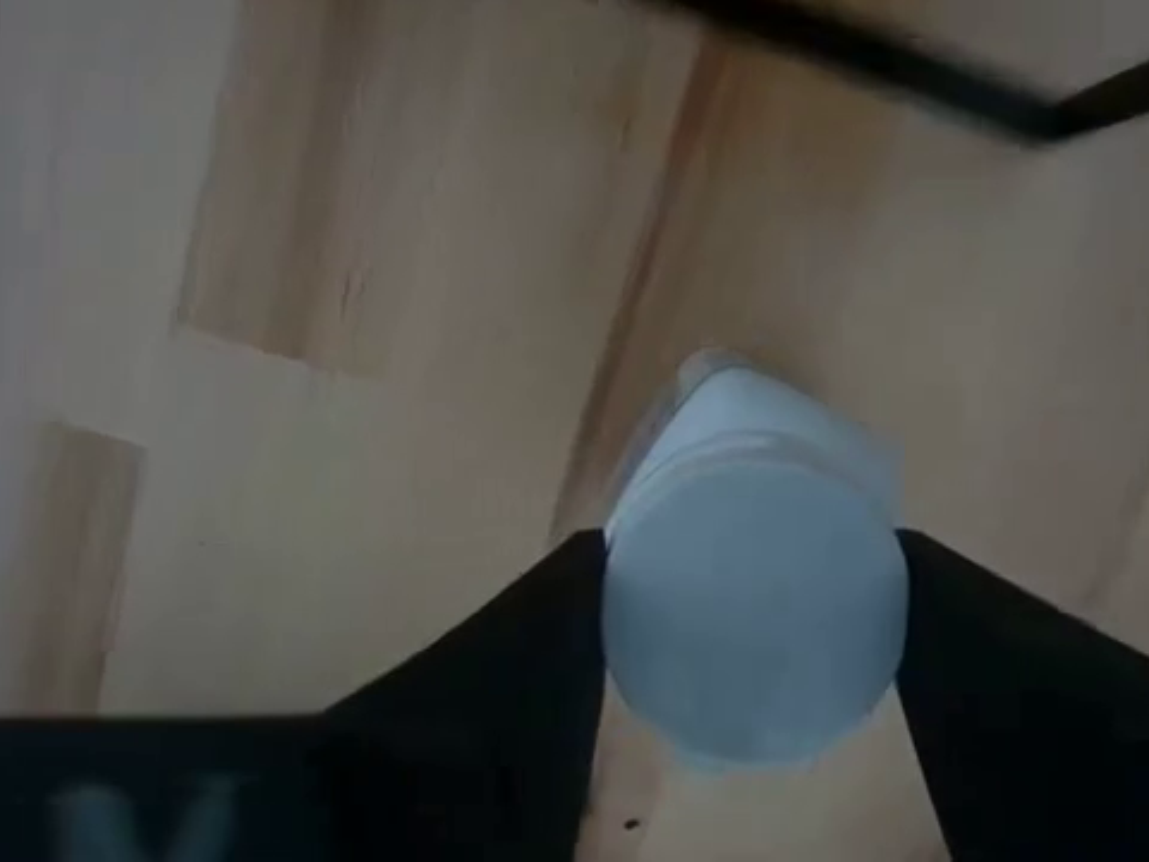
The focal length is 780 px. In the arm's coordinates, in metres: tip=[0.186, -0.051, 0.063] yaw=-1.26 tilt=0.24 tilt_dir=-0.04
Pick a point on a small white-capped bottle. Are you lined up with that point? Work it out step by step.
Small white-capped bottle: pixel (750, 597)
Going straight down, the gripper lands at: (751, 573)
Offset right in the picture ~ -0.003 m
Offset up in the picture ~ 0.002 m
Picture right, in the arm's axes = (cos(yaw), sin(yaw)) = (cos(-1.26), sin(-1.26)) = (0.306, -0.952)
Picture up, in the arm's axes = (-sin(yaw), cos(yaw)) = (0.952, 0.306)
Move = offset right * picture right + offset up * picture up = -0.003 * (0.306, -0.952) + 0.002 * (0.952, 0.306) = (0.001, 0.003) m
Target = tip + move = (0.186, -0.051) + (0.001, 0.003) = (0.187, -0.048) m
Distance to move = sqrt(0.001**2 + 0.003**2) = 0.003 m
Lined up (within 0.02 m)? 0.003 < 0.02, so yes
